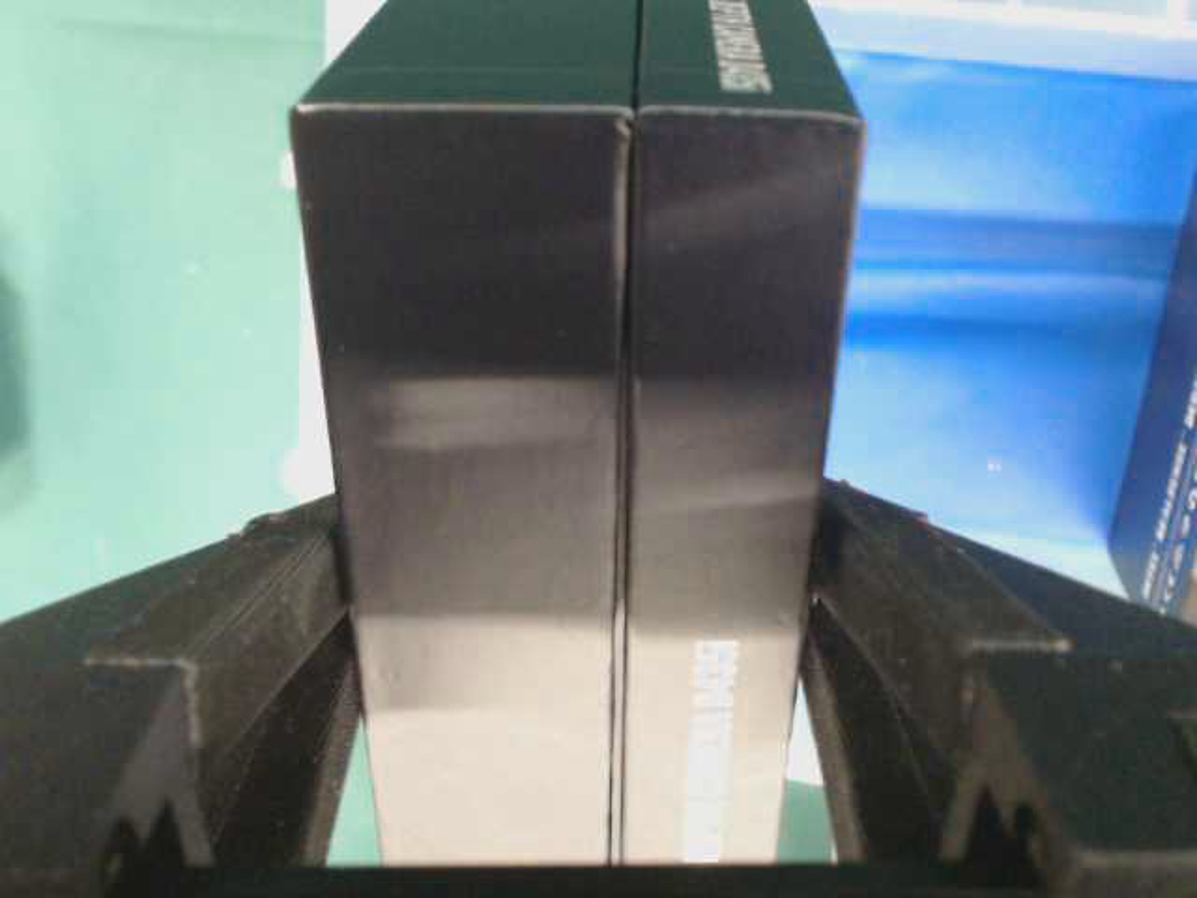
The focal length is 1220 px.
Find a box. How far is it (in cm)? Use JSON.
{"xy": [578, 373], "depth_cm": 11.7}
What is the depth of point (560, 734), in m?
0.14
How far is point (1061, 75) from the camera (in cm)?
35.8
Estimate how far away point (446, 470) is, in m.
0.12
